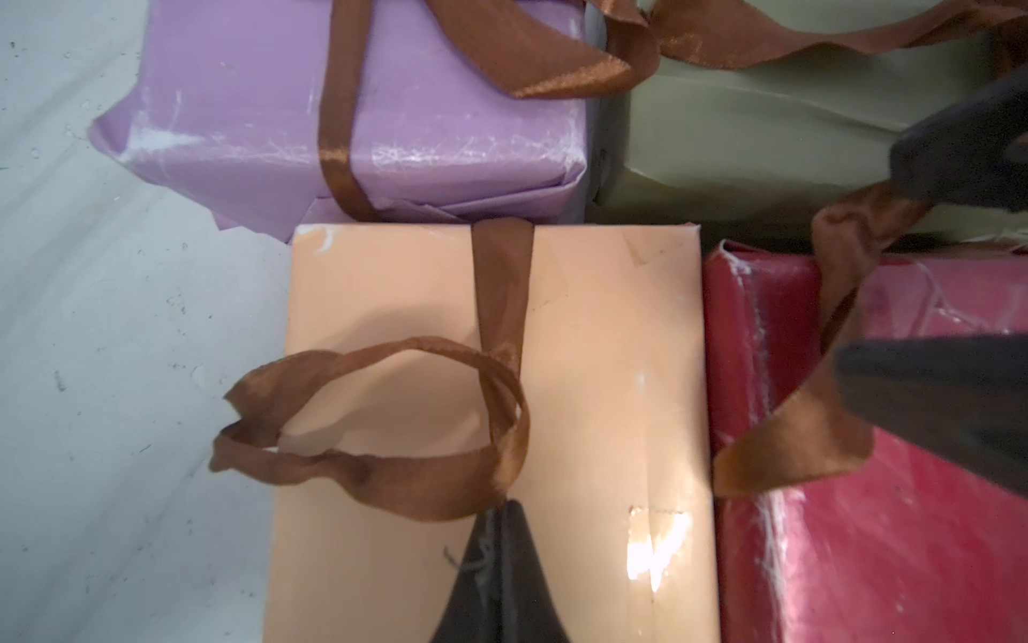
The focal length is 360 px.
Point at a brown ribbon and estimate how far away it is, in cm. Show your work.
Location: (269, 394)
Edge pixels: (263, 366), (518, 371)
Size in the image = √((518 - 263)² + (371 - 366)²) = 255 px
Physical size ≈ 7.3 cm
Distance from the camera = focal length · physical size / size in the image = 360 · 7.3 / 255 = 10.3 cm
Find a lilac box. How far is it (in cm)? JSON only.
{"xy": [462, 152], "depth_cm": 10.1}
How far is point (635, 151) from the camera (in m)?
0.12
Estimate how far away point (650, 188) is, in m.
0.12
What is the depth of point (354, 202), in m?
0.12
